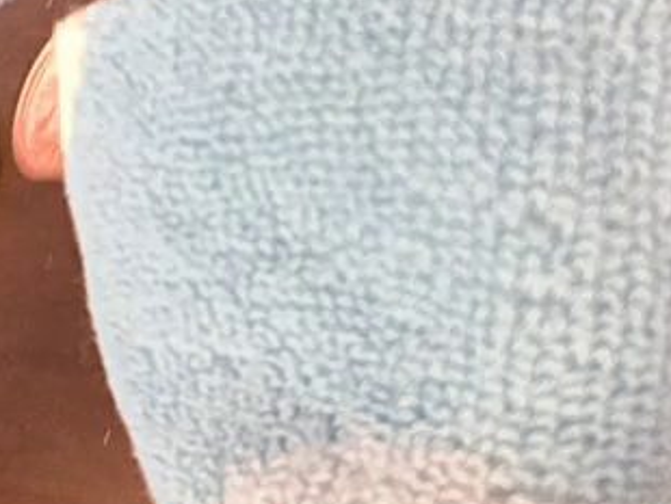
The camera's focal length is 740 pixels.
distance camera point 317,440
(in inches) 2.7
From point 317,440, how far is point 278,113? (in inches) 1.2
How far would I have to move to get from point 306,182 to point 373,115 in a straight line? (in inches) 0.4
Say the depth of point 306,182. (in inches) 2.7
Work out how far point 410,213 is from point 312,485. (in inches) 1.1
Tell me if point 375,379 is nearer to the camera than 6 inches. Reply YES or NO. YES
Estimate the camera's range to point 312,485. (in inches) 2.7
